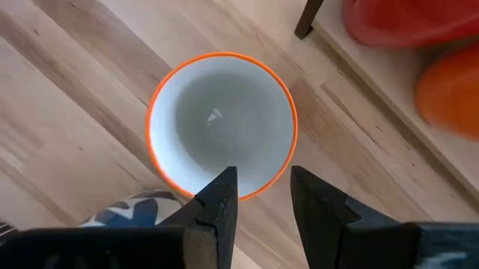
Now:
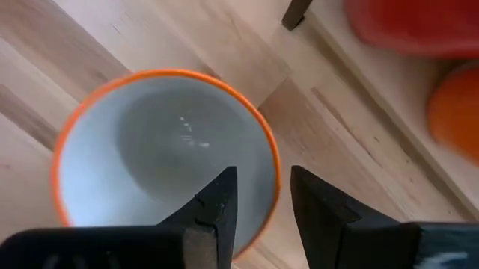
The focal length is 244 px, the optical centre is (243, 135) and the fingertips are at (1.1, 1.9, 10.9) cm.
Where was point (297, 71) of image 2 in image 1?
[308, 71]
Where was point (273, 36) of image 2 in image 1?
[288, 44]
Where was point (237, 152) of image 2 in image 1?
[264, 135]
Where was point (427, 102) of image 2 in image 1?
[415, 88]
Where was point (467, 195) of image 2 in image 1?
[466, 176]
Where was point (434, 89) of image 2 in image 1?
[420, 76]
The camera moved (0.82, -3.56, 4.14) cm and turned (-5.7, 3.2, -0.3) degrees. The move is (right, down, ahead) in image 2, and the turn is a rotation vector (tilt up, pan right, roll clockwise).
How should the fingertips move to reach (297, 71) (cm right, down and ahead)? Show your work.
Same point in image 1: (308, 71)
Lens distortion: small
Corrected for the turn = (308, 71) rotated by (5.7, -3.2, 0.3) degrees = (296, 46)
Parallax in y = 46 - 71 = -25 px
Pixels from centre = 46 - 135 = -89 px
Depth = (focal length × move down - pixels from centre × move ahead) / parallax = (244 × (-3.56) - (-89) × 4.14) / (-25) = (-868.64 - (-368.46)) / (-25) = -500.18 / (-25) = 20.0 cm
Right of the camera = (x - centre x) × depth / focal length = (297 - 243) × 20.0 / 244 = 4.4 cm
Down from the camera = (y - centre y) × depth / focal length = (71 - 135) × 20.0 / 244 = -5.2 cm
Offset = (right, down, depth) - fingertips = (4.4, -5.2, 20.0) - (1.1, 1.9, 10.9) = (3.3, -7.1, 9.1) cm
Is that point where the fingertips would close? no
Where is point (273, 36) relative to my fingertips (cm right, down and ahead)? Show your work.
Same point in image 1: (288, 44)
Lens distortion: small
Corrected for the turn = (288, 44) rotated by (5.7, -3.2, 0.3) degrees = (276, 16)
Parallax in y = 16 - 36 = -20 px
Pixels from centre = 16 - 135 = -119 px
Depth = (focal length × move down - pixels from centre × move ahead) / parallax = (244 × (-3.56) - (-119) × 4.14) / (-20) = (-868.64 - (-492.66)) / (-20) = -375.98 / (-20) = 18.8 cm
Right of the camera = (x - centre x) × depth / focal length = (273 - 243) × 18.8 / 244 = 2.3 cm
Down from the camera = (y - centre y) × depth / focal length = (36 - 135) × 18.8 / 244 = -7.6 cm
Offset = (right, down, depth) - fingertips = (2.3, -7.6, 18.8) - (1.1, 1.9, 10.9) = (1.2, -9.5, 7.9) cm
Is that point where the fingertips would close? no
